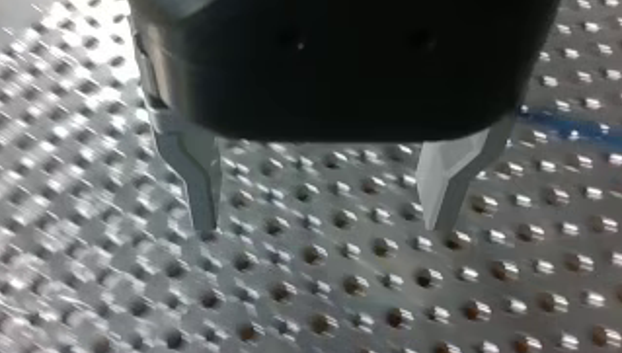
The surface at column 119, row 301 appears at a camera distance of 23.5 centimetres.
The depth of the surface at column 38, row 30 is 30.9 centimetres.
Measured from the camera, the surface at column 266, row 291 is 23.3 centimetres away.
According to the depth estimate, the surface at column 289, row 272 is 23.7 centimetres from the camera.
